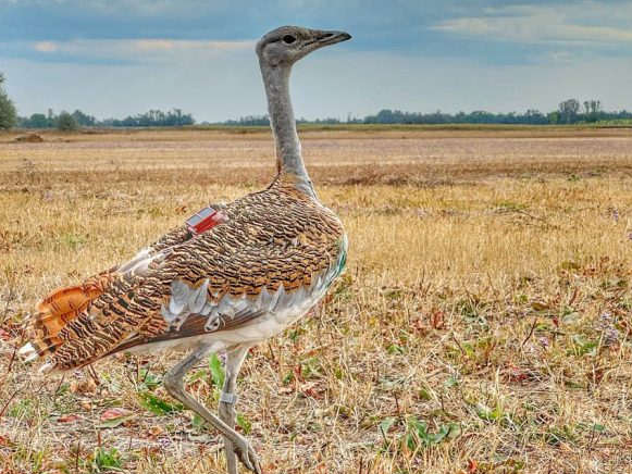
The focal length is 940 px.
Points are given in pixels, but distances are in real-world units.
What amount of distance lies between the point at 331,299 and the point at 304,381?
2.24 m

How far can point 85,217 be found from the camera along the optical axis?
16038 mm

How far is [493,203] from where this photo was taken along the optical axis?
18497mm

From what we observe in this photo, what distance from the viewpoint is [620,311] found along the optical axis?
878cm

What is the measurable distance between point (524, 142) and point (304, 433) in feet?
206

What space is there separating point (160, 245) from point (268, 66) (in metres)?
1.48

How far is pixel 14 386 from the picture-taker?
686 cm

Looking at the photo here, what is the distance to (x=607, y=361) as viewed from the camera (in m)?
7.30

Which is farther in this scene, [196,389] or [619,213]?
[619,213]

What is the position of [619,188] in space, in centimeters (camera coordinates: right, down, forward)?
(733, -117, 2275)

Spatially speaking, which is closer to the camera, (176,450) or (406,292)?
(176,450)

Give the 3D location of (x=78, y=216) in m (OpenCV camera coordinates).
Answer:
(-4.14, -0.35, 16.27)

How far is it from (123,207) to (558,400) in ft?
44.1

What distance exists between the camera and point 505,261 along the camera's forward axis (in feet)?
36.9

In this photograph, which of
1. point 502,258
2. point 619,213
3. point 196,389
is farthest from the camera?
point 619,213

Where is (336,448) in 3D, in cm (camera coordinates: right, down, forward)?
(13, 130, 578)

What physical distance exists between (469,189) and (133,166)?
17.1 m

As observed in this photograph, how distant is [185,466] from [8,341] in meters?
3.22

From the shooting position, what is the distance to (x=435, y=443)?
578 cm

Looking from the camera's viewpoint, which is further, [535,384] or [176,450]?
[535,384]

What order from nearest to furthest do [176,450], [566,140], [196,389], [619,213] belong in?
[176,450]
[196,389]
[619,213]
[566,140]

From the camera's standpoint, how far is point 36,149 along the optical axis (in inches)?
2284

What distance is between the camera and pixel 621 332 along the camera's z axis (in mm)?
8137
